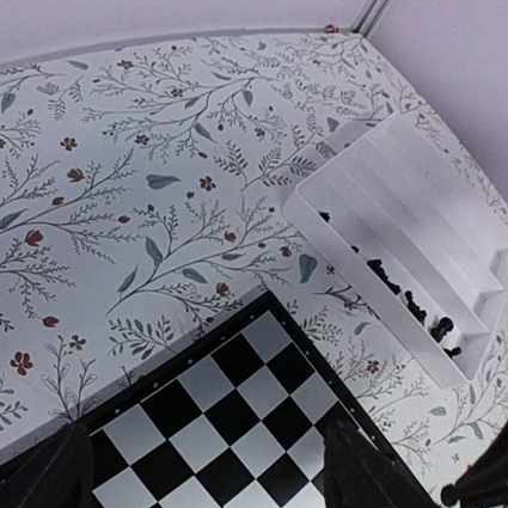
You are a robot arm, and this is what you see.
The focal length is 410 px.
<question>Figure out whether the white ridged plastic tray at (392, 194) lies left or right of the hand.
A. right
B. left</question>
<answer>A</answer>
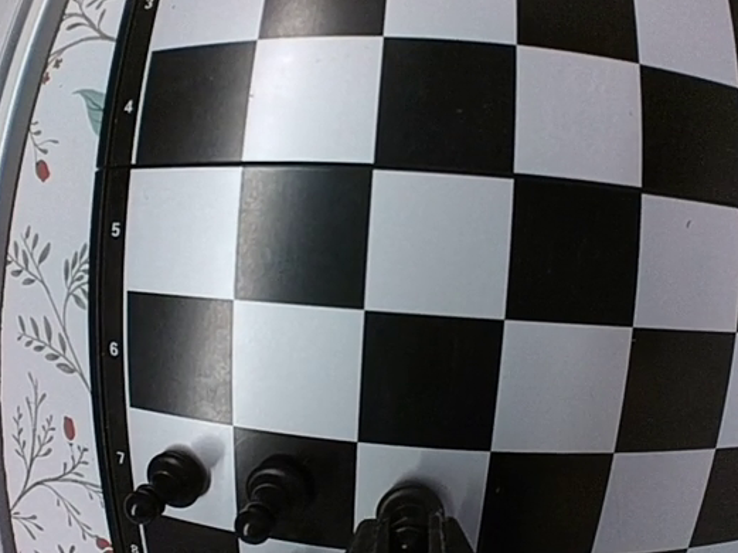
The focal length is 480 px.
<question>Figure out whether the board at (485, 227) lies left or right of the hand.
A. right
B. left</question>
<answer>A</answer>
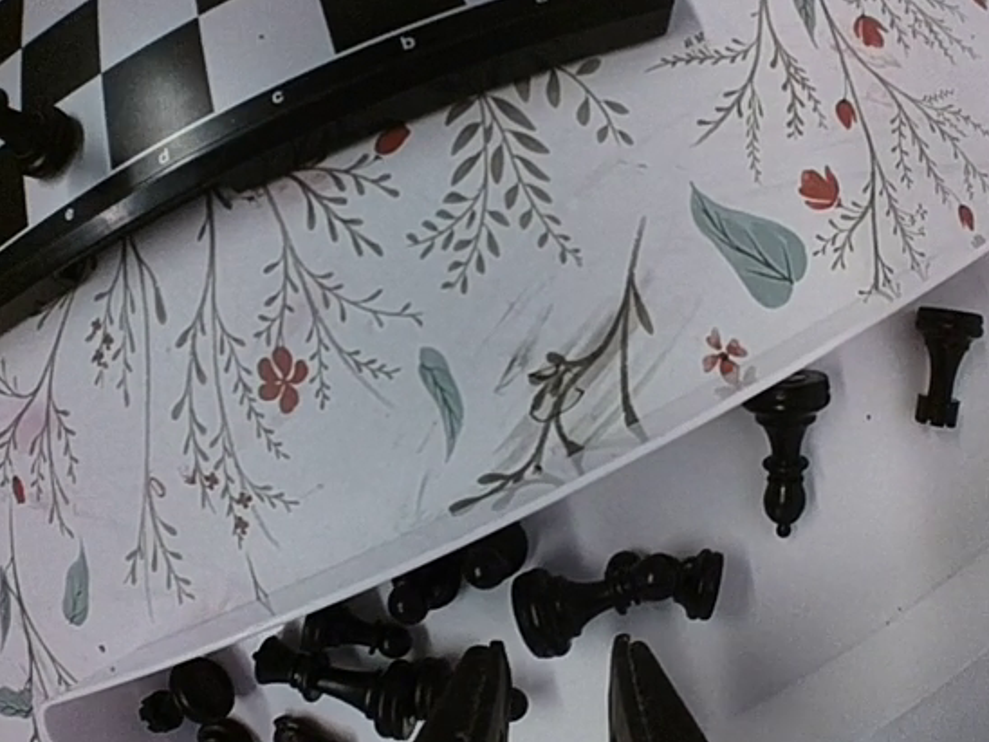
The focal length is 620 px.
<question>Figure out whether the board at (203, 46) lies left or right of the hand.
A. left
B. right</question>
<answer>A</answer>
